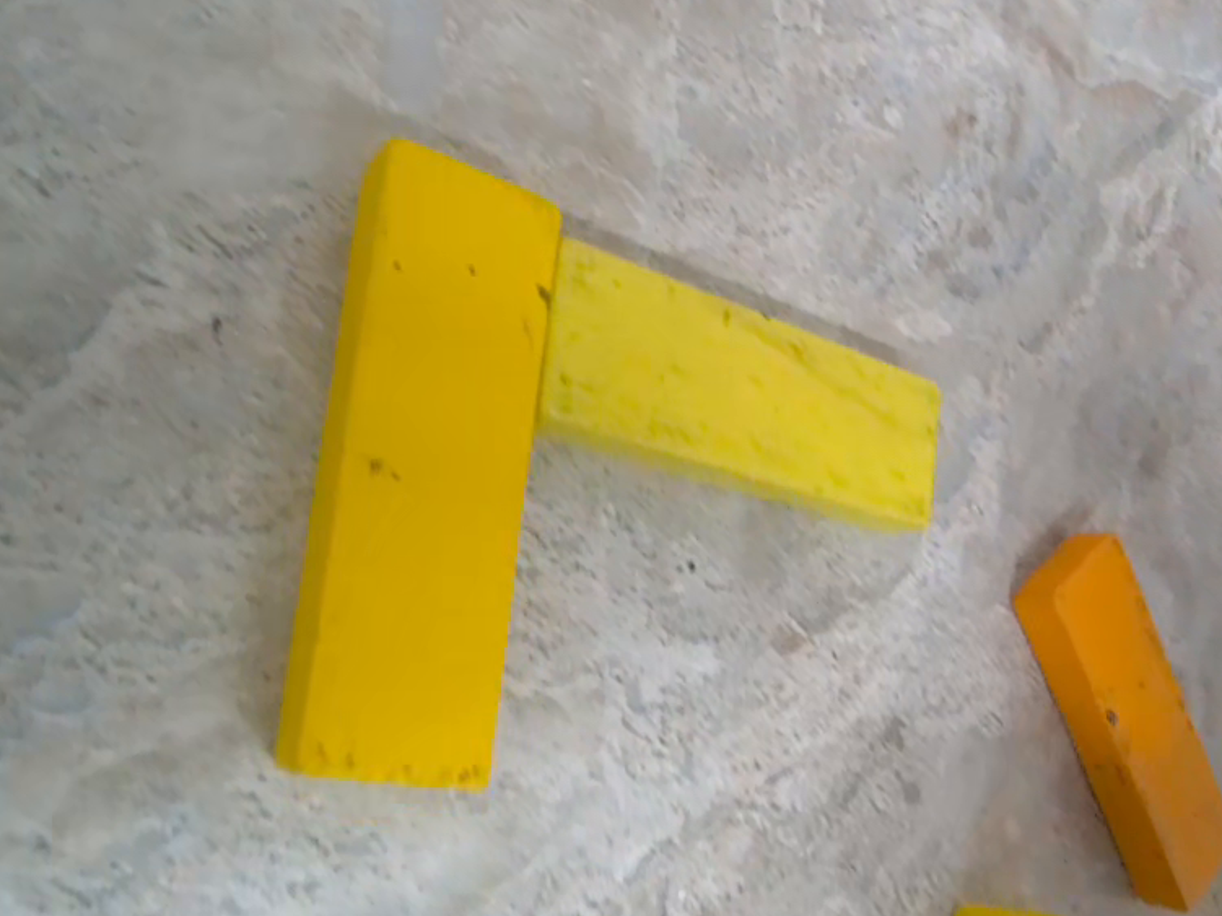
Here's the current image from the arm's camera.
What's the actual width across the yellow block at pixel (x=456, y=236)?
3.0 centimeters
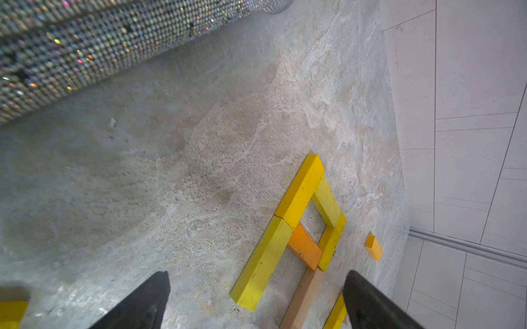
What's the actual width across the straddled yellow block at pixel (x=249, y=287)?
3.0 centimeters
